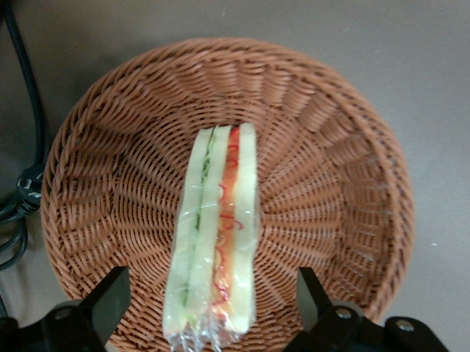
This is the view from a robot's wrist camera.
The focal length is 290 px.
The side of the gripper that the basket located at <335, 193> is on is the right.
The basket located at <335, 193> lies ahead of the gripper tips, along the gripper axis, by 9.3cm.
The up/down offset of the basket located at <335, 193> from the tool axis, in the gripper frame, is 2.5cm up.
